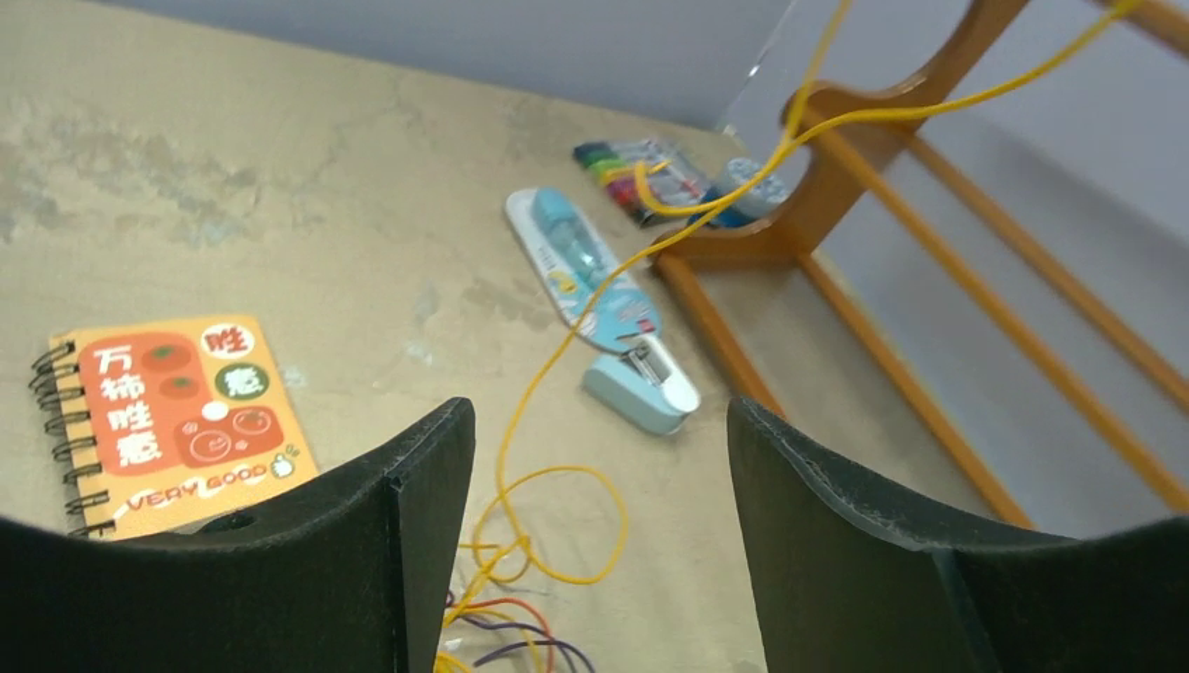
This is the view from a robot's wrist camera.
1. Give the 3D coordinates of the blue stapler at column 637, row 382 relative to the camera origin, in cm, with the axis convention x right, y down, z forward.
(1.9, 2.1, 36.7)
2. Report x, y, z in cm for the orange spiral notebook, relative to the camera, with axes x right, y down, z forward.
(-18.2, 3.5, 25.4)
